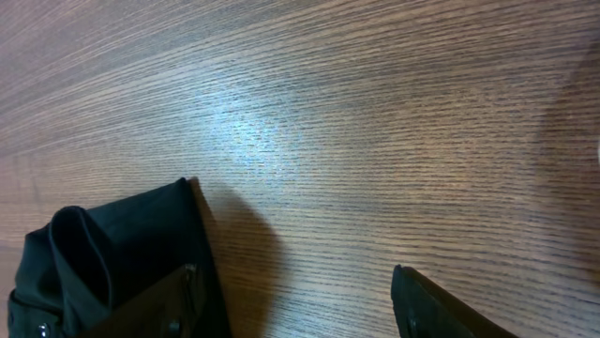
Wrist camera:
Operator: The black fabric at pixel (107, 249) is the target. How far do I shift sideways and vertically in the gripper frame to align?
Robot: Move the gripper 111 millimetres to the left and 45 millimetres down.
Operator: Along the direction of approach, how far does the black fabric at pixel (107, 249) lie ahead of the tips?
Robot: 68 millimetres.
